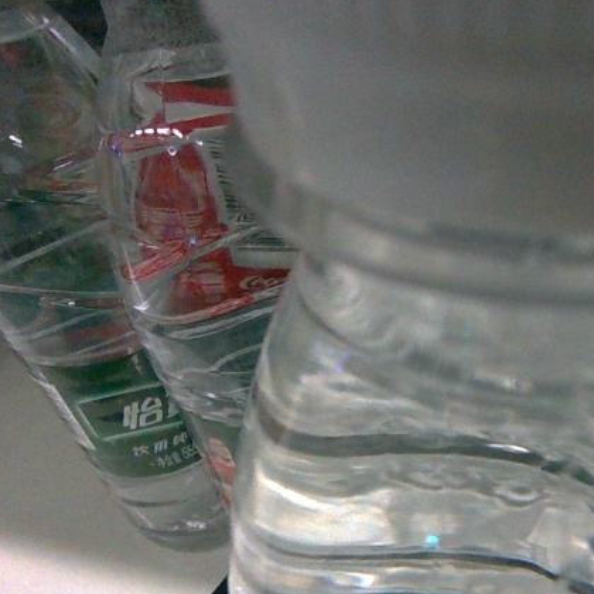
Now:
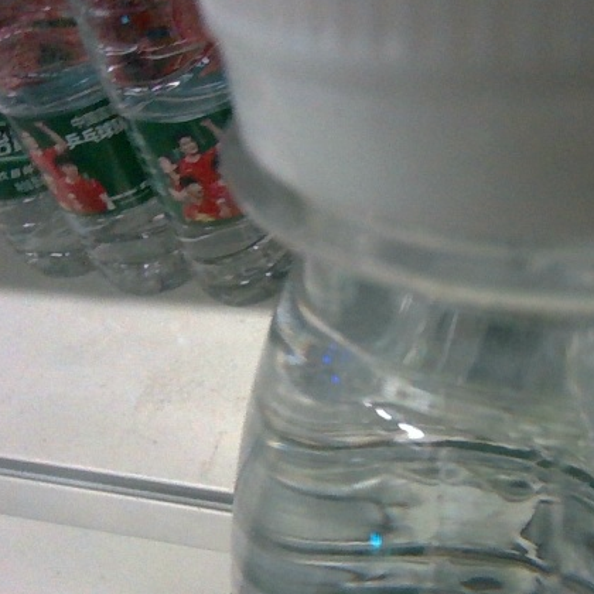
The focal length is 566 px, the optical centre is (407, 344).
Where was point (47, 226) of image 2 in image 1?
[189, 502]
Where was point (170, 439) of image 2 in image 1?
out of view
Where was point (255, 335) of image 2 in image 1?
out of view
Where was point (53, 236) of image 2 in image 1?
[194, 512]
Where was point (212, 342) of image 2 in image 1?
out of view
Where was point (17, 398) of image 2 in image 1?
out of view
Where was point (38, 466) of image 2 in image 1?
out of view
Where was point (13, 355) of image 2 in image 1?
out of view
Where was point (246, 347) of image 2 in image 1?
out of view
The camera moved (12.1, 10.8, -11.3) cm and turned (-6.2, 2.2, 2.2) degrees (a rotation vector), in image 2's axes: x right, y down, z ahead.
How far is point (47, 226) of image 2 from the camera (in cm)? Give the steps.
Same point in image 1: (189, 502)
Lens distortion: small
With the camera's turn undone = (189, 502) rotated by (6.2, -2.2, -2.2) degrees = (174, 448)
Disparity in y = 448 - 226 = 222 px
Pixels from centre = 448 - 344 = 104 px
Depth = (focal length * move down - pixels from centre * move ahead) / disparity = (566 * 10.8 - 104 * (-11.3)) / 222 = (6112.8 - (-1175.2)) / 222 = 7288 / 222 = 32.8 cm
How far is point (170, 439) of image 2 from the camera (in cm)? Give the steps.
Same point in image 1: out of view, so can't triangulate
Depth by eye ≈ 26.9 cm
